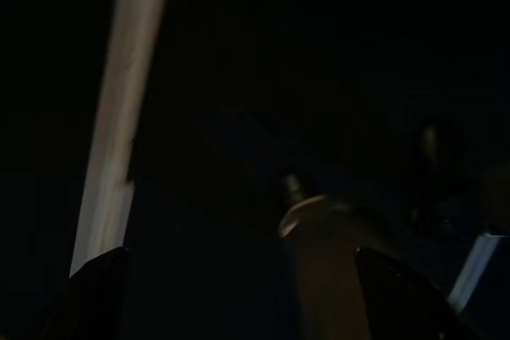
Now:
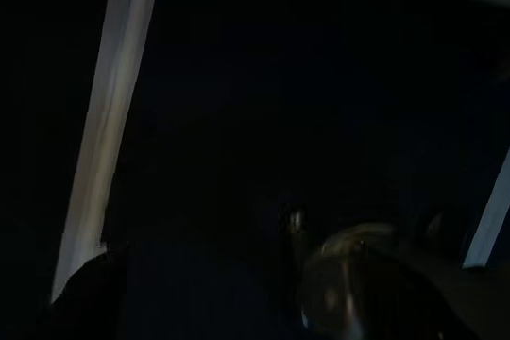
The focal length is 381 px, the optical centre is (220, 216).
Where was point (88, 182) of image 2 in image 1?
[108, 119]
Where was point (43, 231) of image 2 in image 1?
[66, 173]
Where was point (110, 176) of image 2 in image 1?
[131, 112]
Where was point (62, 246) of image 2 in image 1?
[86, 186]
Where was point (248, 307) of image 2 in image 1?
[274, 240]
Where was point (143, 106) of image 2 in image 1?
[159, 36]
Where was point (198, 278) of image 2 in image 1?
[224, 213]
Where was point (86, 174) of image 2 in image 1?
[105, 111]
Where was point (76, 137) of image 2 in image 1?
[92, 72]
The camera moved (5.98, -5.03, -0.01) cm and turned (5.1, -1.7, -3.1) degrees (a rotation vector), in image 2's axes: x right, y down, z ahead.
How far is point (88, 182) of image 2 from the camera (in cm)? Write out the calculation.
Match in image 1: (108, 119)
Lens distortion: small
Without the rotation = (108, 119) rotated by (-5.1, 1.7, 3.1) degrees = (127, 150)
Disparity in x = 127 − 88 = 39 px
Pixels from centre = 127 − 220 = -93 px
Depth = (focal length × move right − pixels from centre × move ahead) / disparity = (381 × 5.98 − (-93) × (-0.01)) / 39 = (2278.38 − 0.93) / 39 = 2277.45 / 39 = 58.4 cm
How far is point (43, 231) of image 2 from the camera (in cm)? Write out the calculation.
Match in image 1: (66, 173)
Lens distortion: small
Without the rotation = (66, 173) rotated by (-5.1, 1.7, 3.1) degrees = (82, 200)
Disparity in x = 82 − 43 = 39 px
Pixels from centre = 82 − 220 = -138 px
Depth = (focal length × move right − pixels from centre × move ahead) / disparity = (381 × 5.98 − (-138) × (-0.01)) / 39 = (2278.38 − 1.38) / 39 = 2277 / 39 = 58.4 cm
